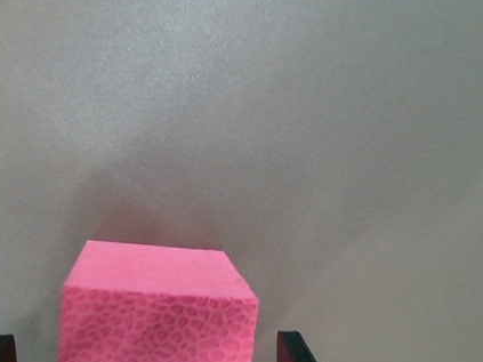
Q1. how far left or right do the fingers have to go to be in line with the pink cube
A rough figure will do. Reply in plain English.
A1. The sideways correction needed to align the end effector with the pink cube is 5 millimetres right.

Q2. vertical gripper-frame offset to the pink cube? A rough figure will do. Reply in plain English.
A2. To line the gripper up with the pink cube in its own frame, it must move 15 millimetres up.

